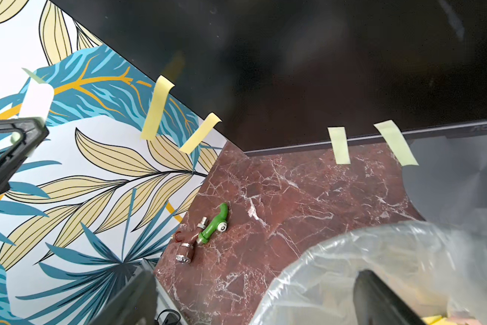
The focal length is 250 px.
required lateral move for the pale yellow sticky note: left
the pale yellow sticky note depth from viewpoint: 20.9 centimeters
the pale yellow sticky note above/below tool axis (wrist cam): up 2.0 centimeters
